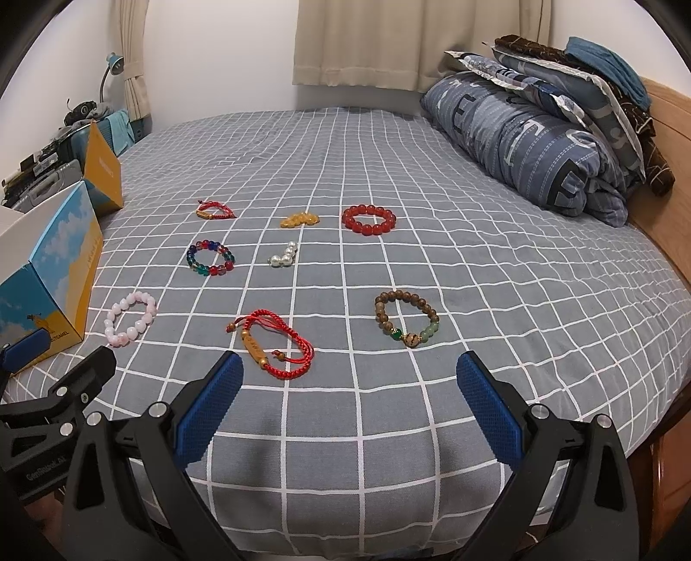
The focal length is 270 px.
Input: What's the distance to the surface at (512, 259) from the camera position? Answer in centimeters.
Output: About 31 centimeters.
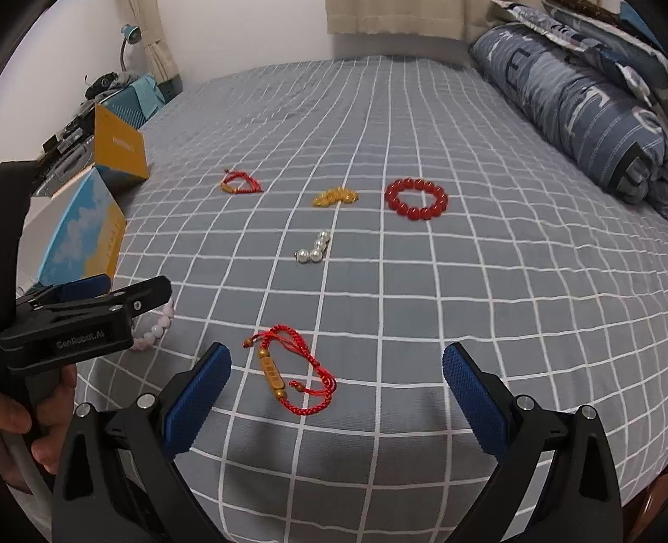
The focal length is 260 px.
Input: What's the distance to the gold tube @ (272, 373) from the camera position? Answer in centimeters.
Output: About 17 centimeters.
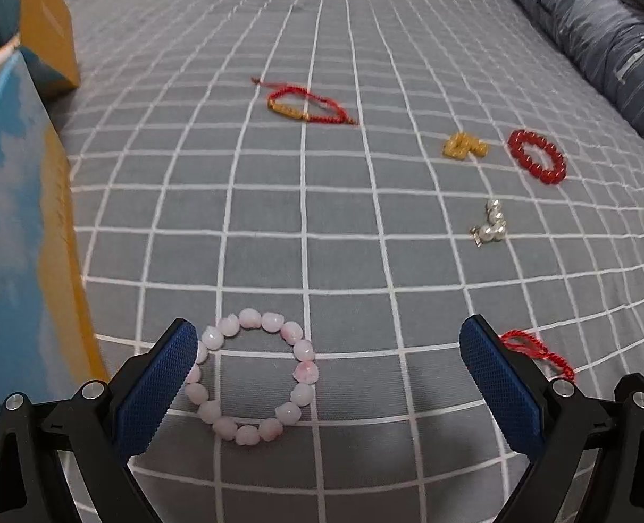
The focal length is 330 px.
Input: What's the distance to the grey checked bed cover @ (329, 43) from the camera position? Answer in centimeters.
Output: About 36 centimeters.
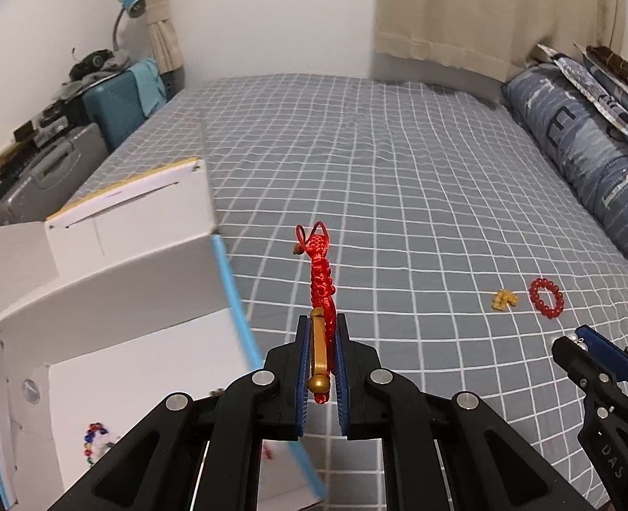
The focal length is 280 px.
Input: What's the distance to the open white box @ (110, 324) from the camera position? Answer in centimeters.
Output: About 25 centimeters.
